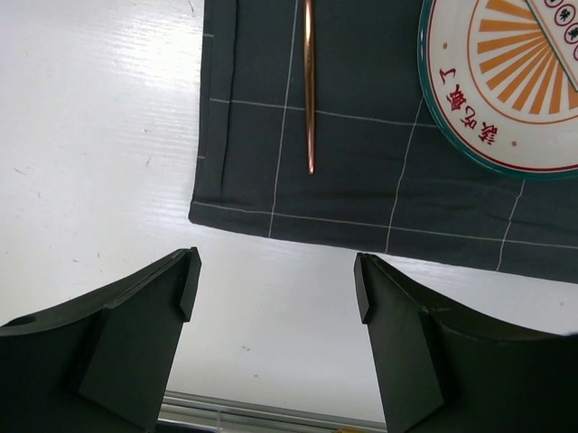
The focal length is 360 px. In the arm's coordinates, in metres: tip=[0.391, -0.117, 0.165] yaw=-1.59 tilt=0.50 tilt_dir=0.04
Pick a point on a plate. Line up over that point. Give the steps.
Plate: pixel (498, 59)
Going straight down, the gripper lands at: (288, 172)
Offset right in the picture: about 0.144 m
Offset up in the picture: about 0.085 m
Picture right, in the arm's axes = (cos(yaw), sin(yaw)) = (cos(-1.59), sin(-1.59)) = (-0.019, -1.000)
Picture up, in the arm's axes = (-sin(yaw), cos(yaw)) = (1.000, -0.019)
Move = offset right * picture right + offset up * picture up = 0.144 * (-0.019, -1.000) + 0.085 * (1.000, -0.019) = (0.082, -0.146) m
Target = tip + move = (0.391, -0.117) + (0.082, -0.146) = (0.473, -0.263) m
Distance to move = sqrt(0.082^2 + (-0.146)^2) = 0.167 m
Lined up before the move (within 0.02 m)? 0.167 >= 0.02, so no
